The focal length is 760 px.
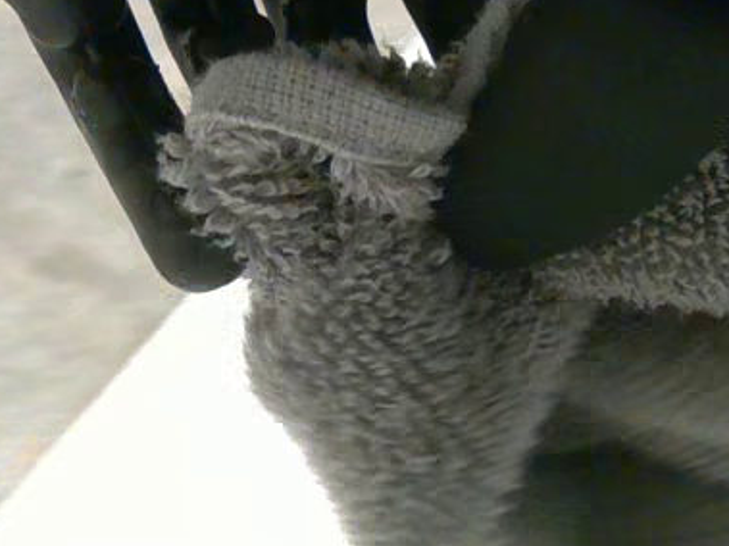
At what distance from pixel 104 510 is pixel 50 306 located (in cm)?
21.7

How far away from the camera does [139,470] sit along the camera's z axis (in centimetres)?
55.2

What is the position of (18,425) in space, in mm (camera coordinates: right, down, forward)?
(-296, 131, 661)

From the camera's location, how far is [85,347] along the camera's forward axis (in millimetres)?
695

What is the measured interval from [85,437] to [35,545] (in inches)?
4.06

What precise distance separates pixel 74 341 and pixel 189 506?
0.270 metres

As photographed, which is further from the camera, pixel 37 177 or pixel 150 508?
pixel 37 177

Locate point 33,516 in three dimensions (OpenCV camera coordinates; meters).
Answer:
(-0.258, 0.191, 0.603)

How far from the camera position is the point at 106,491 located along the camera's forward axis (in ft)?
1.841

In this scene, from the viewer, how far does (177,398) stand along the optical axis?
59.3 cm

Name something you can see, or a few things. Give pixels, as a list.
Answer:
- towel (329, 135)

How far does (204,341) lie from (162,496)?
163 millimetres

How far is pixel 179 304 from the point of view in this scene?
74.2cm

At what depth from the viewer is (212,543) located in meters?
0.448

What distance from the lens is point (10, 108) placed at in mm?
677

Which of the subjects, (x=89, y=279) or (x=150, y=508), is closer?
(x=150, y=508)

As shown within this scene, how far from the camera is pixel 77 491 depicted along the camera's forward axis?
0.590 m
